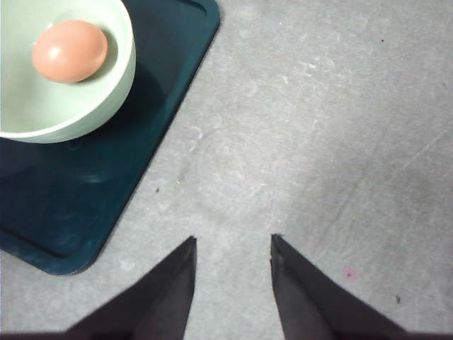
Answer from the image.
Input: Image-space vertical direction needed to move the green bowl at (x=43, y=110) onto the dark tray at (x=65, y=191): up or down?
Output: Down
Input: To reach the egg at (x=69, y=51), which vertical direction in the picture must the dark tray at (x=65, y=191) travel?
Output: Up
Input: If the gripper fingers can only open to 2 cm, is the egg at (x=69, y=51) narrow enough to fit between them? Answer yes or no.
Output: No
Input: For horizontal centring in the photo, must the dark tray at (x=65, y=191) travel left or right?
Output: Right
